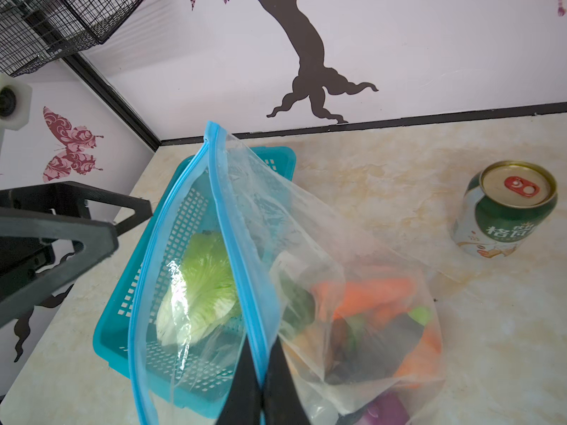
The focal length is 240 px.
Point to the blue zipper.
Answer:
(225, 220)

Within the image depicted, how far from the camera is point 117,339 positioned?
13.39 inches

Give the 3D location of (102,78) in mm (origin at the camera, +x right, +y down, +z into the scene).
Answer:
(-517, -358, 616)

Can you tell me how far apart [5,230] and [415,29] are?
53.2cm

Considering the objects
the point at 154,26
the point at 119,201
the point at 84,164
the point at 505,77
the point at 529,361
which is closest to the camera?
the point at 119,201

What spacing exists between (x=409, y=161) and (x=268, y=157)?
0.804 feet

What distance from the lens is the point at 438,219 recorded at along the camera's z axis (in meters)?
0.373

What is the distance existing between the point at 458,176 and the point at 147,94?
29.32 inches

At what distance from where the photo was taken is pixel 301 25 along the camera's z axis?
16.53 inches

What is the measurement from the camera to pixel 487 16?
1.188 ft

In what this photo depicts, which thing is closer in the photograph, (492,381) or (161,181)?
(492,381)

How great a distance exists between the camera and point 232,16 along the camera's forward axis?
428 millimetres

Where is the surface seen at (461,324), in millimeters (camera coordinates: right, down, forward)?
(207, 123, 308)

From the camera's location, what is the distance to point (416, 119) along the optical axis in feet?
1.620

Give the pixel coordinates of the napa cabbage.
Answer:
(201, 290)

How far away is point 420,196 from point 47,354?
0.799 metres

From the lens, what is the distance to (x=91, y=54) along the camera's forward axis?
563 millimetres

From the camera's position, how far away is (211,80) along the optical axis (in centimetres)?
55.0

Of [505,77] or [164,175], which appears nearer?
[505,77]

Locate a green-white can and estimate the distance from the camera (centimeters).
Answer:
[505, 210], 25.1 centimeters
